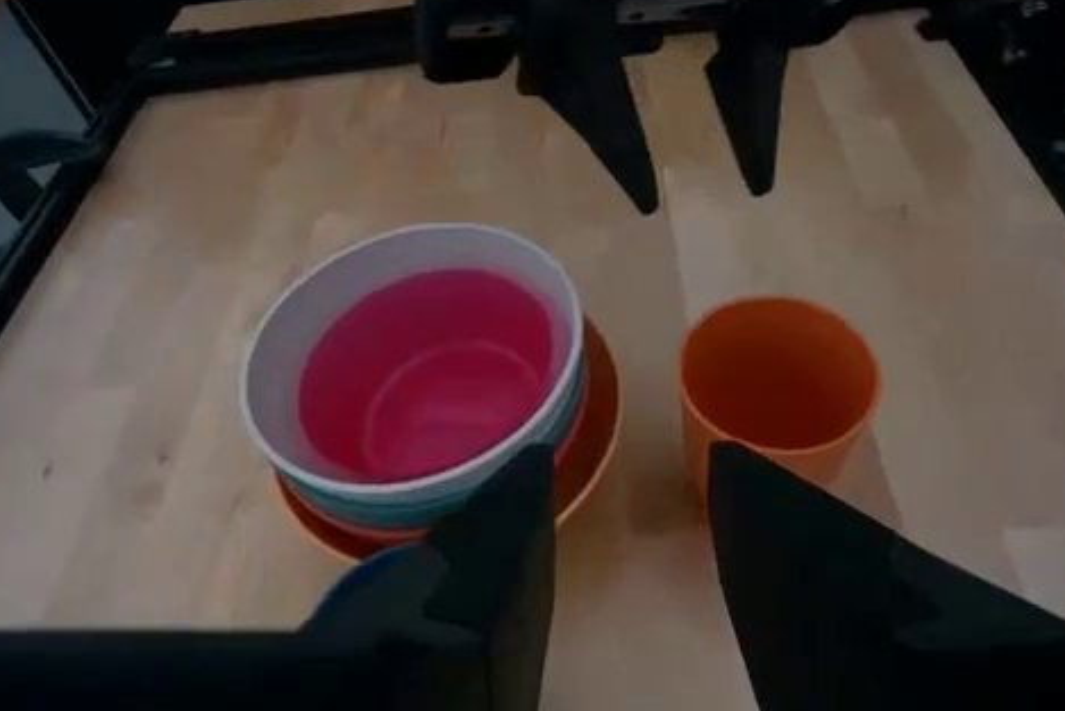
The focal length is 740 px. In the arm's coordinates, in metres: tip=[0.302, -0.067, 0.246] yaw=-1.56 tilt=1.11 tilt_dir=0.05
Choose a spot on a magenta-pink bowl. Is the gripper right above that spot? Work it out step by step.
Magenta-pink bowl: at (430, 380)
Going straight down, the gripper lands: below the picture
Gap right in the picture ≈ -0.094 m
Gap up in the picture ≈ 0.187 m
Picture right, in the arm's axes = (cos(yaw), sin(yaw)) = (cos(-1.56), sin(-1.56)) = (0.011, -1.000)
Picture up, in the arm's axes = (-sin(yaw), cos(yaw)) = (1.000, 0.011)
Move = gap right × picture right + gap up × picture up = -0.094 × (0.011, -1.000) + 0.187 × (1.000, 0.011) = (0.186, 0.096) m
Goal = tip + move = (0.302, -0.067) + (0.186, 0.096) = (0.488, 0.029) m
Length of the move = √(0.186² + 0.096²) = 0.209 m
Lined up (within 0.02 m)? 0.209 ≥ 0.02, so no
